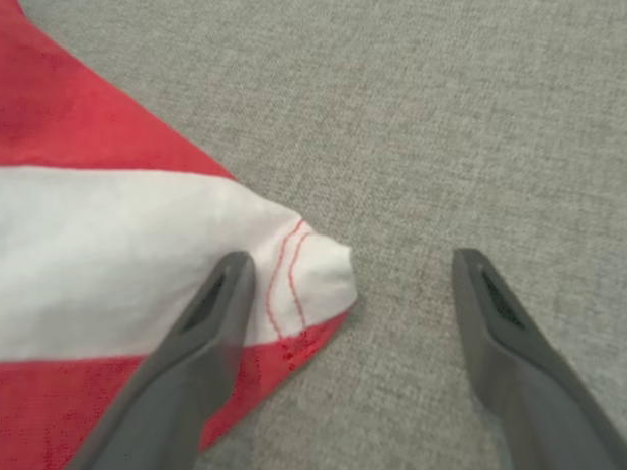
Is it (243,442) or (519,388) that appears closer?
(519,388)

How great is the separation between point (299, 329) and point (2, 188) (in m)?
0.059

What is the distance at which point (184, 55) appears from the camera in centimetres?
16.4

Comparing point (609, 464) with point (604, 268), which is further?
point (604, 268)

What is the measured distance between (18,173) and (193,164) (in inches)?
1.26

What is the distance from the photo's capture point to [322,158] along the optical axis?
0.425ft

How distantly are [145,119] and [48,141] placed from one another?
2.0 cm

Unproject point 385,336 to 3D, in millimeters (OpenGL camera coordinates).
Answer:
(15, -21, -102)

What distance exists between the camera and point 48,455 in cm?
8.2

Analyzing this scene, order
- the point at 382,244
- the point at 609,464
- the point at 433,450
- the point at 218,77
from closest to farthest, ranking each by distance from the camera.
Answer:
the point at 609,464, the point at 433,450, the point at 382,244, the point at 218,77

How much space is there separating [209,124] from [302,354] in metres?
0.076

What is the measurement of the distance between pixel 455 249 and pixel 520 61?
67 mm

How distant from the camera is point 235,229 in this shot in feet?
0.334

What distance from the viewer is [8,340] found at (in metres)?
0.080

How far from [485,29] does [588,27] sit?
0.029 m

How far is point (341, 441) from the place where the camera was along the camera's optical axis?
0.094m

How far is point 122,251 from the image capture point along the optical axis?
3.56 inches

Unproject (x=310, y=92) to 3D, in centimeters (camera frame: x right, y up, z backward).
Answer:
(-0.1, 4.1, -14.3)

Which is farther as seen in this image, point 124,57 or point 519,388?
point 124,57

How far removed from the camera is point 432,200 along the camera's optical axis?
117mm

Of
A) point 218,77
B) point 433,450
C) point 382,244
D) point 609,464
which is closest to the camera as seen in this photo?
point 609,464

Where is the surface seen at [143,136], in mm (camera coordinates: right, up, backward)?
(-35, 21, -105)

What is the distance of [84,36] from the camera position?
0.596 feet
